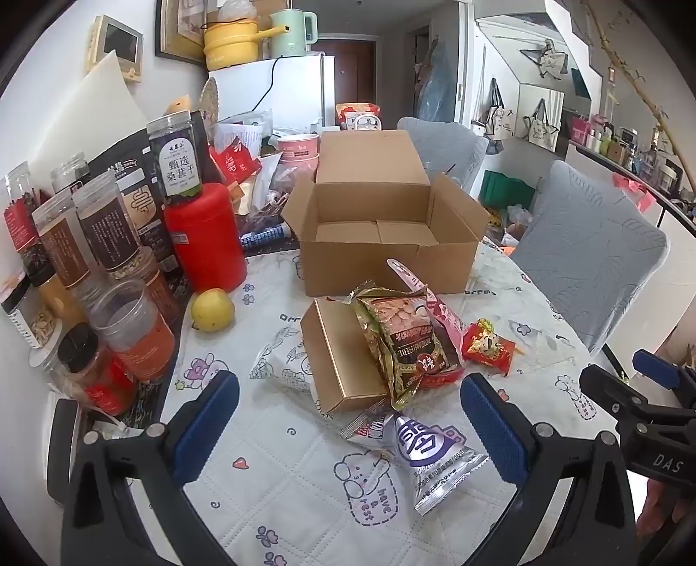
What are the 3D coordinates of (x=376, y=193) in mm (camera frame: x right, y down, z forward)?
(58, -200, 498)

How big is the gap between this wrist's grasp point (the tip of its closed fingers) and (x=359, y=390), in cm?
8.2

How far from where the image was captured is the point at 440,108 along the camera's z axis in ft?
5.508

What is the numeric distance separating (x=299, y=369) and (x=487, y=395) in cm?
17.8

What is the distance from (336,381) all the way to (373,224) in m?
0.389

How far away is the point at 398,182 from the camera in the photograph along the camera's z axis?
19.20 inches

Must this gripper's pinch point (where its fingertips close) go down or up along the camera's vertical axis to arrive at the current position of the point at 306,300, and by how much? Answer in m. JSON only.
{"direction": "up", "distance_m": 0.027}

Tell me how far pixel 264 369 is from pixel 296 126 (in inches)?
40.37

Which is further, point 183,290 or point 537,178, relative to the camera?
point 537,178

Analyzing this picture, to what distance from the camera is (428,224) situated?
20.69 inches

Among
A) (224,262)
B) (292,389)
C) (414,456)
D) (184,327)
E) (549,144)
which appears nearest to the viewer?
(414,456)

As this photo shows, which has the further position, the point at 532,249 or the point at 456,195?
the point at 532,249

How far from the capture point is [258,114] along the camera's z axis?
53.4 centimetres

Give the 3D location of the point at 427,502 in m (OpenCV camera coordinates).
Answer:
(0.058, 0.148, 0.141)

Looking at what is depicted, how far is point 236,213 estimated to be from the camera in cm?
45.5

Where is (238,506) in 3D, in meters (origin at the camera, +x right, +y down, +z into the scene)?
(-0.093, 0.181, 0.161)

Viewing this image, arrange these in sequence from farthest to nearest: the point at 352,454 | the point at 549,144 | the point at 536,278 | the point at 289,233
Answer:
the point at 549,144, the point at 536,278, the point at 289,233, the point at 352,454

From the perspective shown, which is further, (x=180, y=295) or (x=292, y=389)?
(x=180, y=295)

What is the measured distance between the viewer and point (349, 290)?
360mm

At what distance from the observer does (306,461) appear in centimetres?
20.5

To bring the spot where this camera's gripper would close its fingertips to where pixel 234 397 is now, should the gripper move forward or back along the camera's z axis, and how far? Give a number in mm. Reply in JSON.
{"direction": "back", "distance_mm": 30}

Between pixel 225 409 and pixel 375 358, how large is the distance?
6.30 inches

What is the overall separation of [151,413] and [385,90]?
3880 millimetres

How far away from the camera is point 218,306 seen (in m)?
0.302

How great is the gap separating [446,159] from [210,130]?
69.0cm

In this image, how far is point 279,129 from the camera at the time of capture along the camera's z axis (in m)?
0.680

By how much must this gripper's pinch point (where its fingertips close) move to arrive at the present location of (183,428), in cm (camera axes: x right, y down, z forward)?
(-5.1, 0.7, -6.6)
